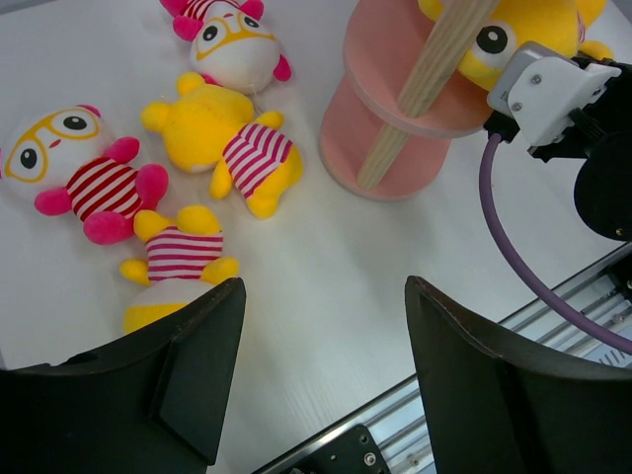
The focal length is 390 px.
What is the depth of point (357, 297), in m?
0.494
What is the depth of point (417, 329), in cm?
12.9
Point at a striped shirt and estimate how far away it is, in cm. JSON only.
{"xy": [260, 148], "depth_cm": 44.5}
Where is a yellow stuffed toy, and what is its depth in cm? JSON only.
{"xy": [209, 128], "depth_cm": 44.7}
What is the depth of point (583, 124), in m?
0.257
